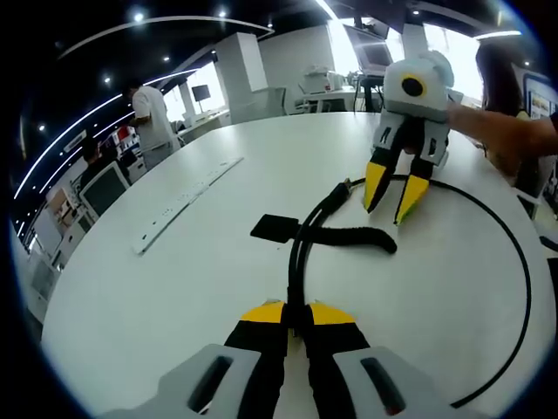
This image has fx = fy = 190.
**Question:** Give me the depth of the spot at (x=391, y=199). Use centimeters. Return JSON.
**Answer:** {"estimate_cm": 19.1}

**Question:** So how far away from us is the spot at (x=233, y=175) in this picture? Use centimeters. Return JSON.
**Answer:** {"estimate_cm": 32.6}

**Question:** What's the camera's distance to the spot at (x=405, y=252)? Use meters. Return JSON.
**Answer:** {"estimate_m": 0.137}

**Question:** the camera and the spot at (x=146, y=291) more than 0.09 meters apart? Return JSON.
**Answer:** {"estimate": true}

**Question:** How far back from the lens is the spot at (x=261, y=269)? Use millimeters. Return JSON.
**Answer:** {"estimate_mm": 157}

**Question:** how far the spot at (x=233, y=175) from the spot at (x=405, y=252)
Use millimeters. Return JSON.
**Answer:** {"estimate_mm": 303}

